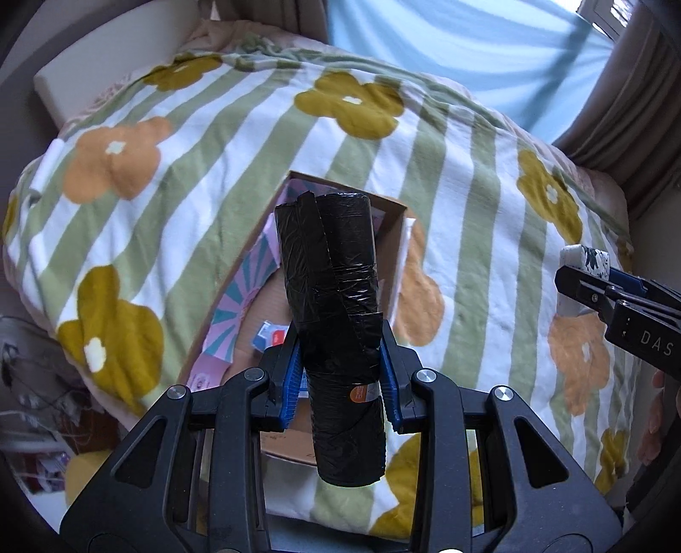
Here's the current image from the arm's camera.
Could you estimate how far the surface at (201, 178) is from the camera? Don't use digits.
sixteen inches
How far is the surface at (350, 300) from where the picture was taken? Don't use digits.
four inches
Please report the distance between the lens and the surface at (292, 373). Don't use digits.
three inches
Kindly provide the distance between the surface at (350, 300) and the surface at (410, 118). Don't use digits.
twenty-four inches
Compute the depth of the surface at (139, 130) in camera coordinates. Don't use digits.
seventeen inches
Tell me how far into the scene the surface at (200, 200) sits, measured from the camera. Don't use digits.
sixteen inches
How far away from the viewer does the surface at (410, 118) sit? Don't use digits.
twenty-two inches
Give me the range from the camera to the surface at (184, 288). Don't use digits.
thirteen inches
